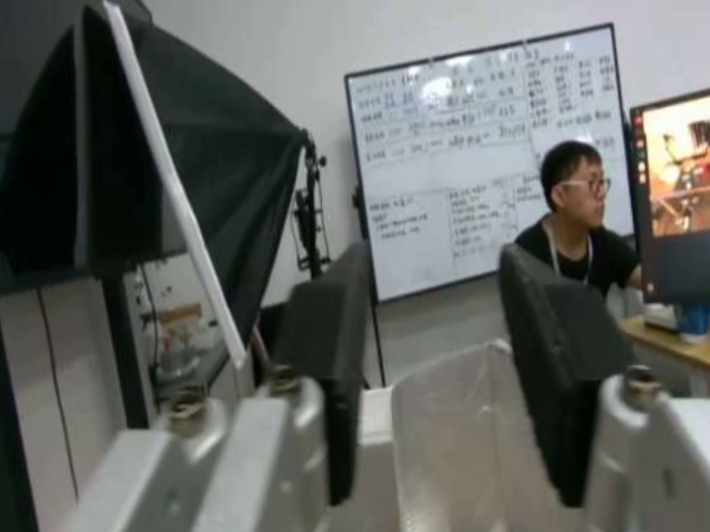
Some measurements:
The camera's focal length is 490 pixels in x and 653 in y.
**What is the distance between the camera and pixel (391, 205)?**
Somewhere near 247.1 centimeters.

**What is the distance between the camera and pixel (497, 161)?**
Somewhere near 251.6 centimeters.

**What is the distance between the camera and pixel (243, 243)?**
Somewhere near 125.4 centimeters.

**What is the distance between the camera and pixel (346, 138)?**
Somewhere near 254.3 centimeters.

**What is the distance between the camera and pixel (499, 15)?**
Somewhere near 255.4 centimeters.

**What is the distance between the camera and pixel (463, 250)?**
Somewhere near 252.5 centimeters.

